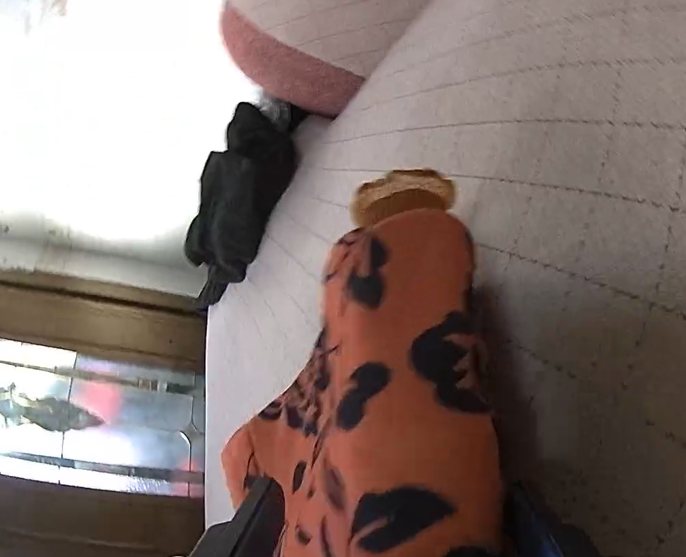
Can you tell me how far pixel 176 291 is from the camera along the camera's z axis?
124.9cm

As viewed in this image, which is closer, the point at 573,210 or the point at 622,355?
the point at 622,355

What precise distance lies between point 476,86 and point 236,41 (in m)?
0.385

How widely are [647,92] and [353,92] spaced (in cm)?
39.7

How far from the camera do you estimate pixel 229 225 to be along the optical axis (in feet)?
1.762

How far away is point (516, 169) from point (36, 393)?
1.228 metres

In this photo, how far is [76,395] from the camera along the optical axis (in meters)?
0.961

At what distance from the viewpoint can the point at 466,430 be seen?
0.337ft

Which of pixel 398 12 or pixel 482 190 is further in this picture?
pixel 398 12

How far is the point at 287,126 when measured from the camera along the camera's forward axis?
564 mm

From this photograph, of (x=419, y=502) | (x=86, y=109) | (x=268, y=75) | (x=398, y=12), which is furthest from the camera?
(x=86, y=109)

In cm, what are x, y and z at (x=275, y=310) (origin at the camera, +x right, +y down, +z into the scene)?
(-7.4, 3.4, 45.7)

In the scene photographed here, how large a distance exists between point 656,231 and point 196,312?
127.2cm

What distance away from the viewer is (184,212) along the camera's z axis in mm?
1092

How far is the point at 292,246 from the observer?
18.09 inches

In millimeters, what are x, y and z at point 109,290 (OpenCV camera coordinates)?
(-713, 1, 1141)

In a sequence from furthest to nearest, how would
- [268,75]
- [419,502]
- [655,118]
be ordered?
[268,75]
[655,118]
[419,502]

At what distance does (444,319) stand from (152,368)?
1166mm

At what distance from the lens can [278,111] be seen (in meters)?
0.555

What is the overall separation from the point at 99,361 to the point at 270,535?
1.175 meters

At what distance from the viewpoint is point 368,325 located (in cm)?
12.7

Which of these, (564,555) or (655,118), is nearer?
(564,555)

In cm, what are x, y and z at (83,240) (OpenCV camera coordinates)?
(-80.3, -16.0, 112.2)
